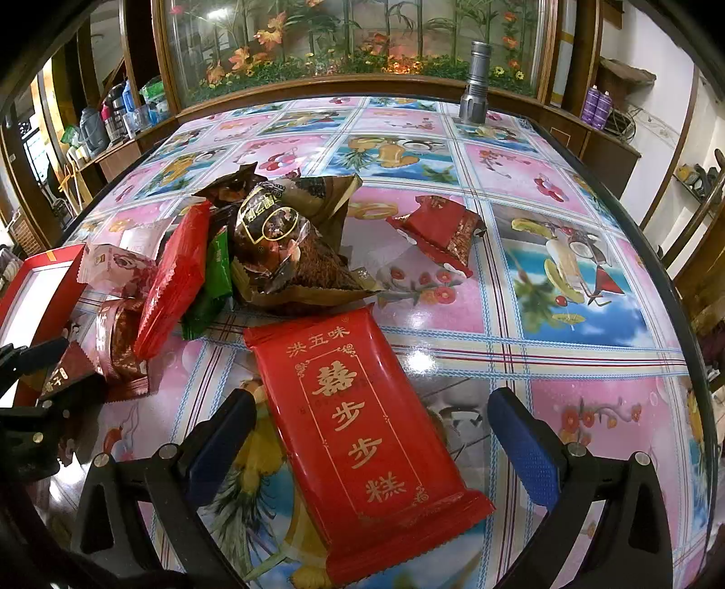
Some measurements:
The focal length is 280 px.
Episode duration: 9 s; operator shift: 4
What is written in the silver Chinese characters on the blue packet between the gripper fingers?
The packet between the gripper fingers is red, not blue, and its characters are gold, including 步步 in the middle.

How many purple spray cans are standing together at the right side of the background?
Two

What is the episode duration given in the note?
9 s

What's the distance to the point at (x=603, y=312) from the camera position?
5 inches.

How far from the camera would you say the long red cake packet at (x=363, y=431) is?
4 inches.

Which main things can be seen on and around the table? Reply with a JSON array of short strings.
["red packet with gold Chinese characters", "crumpled dark brown and gold wrapper", "small red wrapped snack", "green wrapper", "patterned tablecloth", "grey metallic cylinder", "purple cans", "black gripper fingers"]

